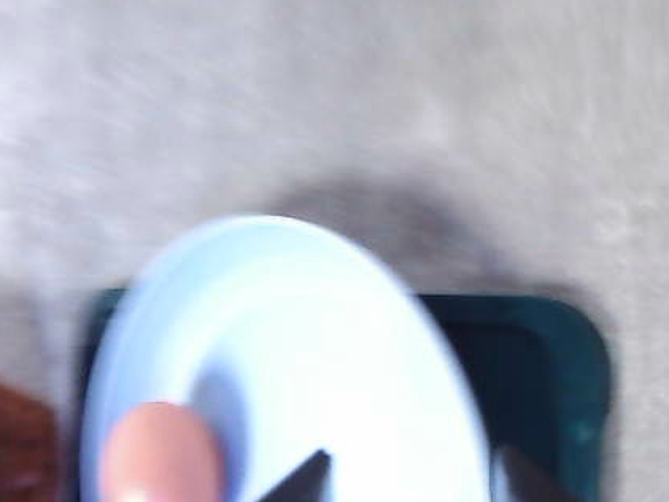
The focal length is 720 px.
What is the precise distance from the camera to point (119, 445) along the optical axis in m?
0.285

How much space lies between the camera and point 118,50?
38.6 centimetres

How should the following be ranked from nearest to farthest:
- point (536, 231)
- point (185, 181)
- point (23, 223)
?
point (536, 231) → point (185, 181) → point (23, 223)

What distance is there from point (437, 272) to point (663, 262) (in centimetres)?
7.6

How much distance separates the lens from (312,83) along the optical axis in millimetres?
296

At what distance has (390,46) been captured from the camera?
273 millimetres

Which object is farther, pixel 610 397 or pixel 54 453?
pixel 54 453

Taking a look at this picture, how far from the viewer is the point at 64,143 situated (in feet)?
1.348

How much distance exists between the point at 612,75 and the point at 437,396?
0.370 ft

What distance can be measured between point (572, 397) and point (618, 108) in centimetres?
8.9

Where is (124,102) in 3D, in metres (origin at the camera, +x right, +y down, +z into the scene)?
(-0.103, -0.073, 0.379)

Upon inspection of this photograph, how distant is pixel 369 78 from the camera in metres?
0.277

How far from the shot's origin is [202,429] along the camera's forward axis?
295mm

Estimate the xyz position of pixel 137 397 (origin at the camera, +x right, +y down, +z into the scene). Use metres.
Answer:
(-0.084, 0.063, 0.317)

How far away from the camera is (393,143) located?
10.49 inches

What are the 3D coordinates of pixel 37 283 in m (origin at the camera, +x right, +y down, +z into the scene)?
(-0.162, 0.019, 0.415)

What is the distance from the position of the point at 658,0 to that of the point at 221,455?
23.0 centimetres

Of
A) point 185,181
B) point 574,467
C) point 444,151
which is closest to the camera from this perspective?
point 574,467

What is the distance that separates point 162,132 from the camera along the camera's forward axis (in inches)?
14.05

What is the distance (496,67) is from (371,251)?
7.8 cm

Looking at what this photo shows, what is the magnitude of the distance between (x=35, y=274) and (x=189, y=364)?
0.503ft

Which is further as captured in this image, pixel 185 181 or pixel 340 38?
pixel 185 181

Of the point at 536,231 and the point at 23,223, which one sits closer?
the point at 536,231
